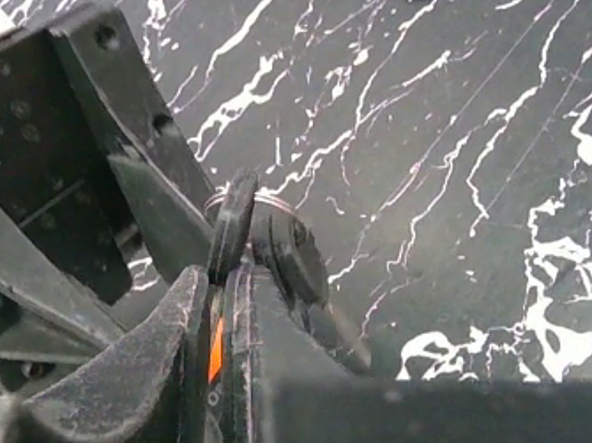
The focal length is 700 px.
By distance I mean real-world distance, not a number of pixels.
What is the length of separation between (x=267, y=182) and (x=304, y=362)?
0.279m

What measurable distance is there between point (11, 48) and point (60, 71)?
0.70 inches

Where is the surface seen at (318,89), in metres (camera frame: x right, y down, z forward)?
(0.012, -0.072, 0.375)

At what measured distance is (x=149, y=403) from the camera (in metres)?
0.073

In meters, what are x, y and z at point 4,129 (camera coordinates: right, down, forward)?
(-0.088, -0.028, 0.203)

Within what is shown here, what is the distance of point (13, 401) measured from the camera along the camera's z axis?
0.035m

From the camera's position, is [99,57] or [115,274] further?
[115,274]

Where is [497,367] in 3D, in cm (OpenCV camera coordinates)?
(7.7, 5.6, 27.3)

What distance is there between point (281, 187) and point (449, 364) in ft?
0.419

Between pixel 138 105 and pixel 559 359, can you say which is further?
pixel 559 359

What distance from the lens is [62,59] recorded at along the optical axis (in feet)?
0.690

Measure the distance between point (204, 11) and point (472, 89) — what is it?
0.666ft

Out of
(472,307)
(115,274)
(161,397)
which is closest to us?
(161,397)

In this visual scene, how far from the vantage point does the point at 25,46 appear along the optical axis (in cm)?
20.2

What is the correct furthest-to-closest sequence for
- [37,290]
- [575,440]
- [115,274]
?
[115,274] → [37,290] → [575,440]

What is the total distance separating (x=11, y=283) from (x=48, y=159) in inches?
1.99

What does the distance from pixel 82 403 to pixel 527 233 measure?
0.245 meters

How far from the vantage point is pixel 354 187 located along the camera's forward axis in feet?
1.111

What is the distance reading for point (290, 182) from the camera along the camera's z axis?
1.177 feet

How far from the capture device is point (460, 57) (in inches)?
13.35

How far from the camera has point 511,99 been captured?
1.038 ft

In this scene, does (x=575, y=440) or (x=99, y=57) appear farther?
(x=99, y=57)

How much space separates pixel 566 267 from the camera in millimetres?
276
